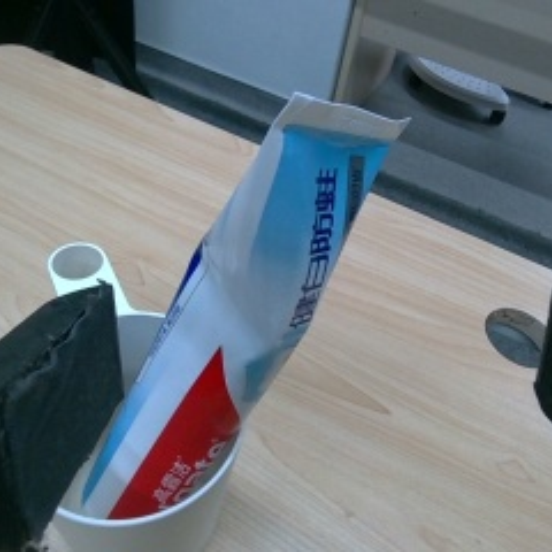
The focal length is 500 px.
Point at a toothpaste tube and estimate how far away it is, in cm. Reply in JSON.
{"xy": [265, 258], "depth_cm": 12.6}
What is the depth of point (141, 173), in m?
0.398
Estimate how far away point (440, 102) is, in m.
1.834
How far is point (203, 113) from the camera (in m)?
1.506
